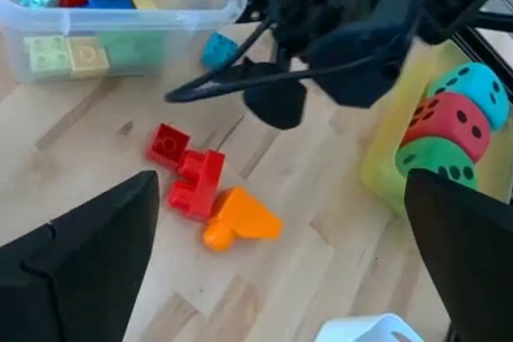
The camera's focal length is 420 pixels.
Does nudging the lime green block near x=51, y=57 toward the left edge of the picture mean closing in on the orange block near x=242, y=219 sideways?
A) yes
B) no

B

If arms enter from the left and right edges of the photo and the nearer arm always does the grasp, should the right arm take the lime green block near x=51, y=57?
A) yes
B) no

B

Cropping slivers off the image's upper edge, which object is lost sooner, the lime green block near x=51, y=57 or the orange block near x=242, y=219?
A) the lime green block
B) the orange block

A

